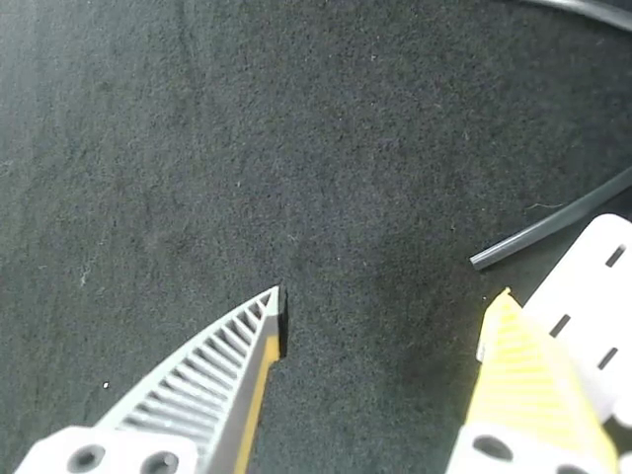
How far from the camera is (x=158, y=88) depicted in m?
0.22

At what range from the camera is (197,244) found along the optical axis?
0.622 feet

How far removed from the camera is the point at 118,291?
0.20m

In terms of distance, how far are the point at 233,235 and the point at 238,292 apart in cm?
2.4

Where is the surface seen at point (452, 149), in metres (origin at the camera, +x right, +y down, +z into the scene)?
(0.050, -0.028, 0.154)

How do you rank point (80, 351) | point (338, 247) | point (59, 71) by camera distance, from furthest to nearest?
point (59, 71) > point (80, 351) > point (338, 247)

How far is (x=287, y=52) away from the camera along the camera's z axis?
0.19 metres

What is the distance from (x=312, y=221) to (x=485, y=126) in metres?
0.07

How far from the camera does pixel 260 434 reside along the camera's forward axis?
162 millimetres

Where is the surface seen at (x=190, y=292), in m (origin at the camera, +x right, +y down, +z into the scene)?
(-0.048, 0.025, 0.186)

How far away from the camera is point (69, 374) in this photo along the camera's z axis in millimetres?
205

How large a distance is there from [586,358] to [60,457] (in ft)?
0.38

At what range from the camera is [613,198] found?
0.13 meters

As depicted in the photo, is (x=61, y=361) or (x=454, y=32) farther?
(x=61, y=361)

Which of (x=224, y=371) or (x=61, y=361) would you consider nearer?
(x=224, y=371)

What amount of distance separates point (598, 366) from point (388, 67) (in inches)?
4.71

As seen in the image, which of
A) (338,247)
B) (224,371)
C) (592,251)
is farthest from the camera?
(338,247)

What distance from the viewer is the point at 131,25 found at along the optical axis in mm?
234

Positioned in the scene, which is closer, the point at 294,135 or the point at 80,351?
the point at 294,135

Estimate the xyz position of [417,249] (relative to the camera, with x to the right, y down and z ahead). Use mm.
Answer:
(38, 6, 152)

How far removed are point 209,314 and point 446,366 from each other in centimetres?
9.2

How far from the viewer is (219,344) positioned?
103 millimetres

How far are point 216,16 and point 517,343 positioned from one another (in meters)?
0.19
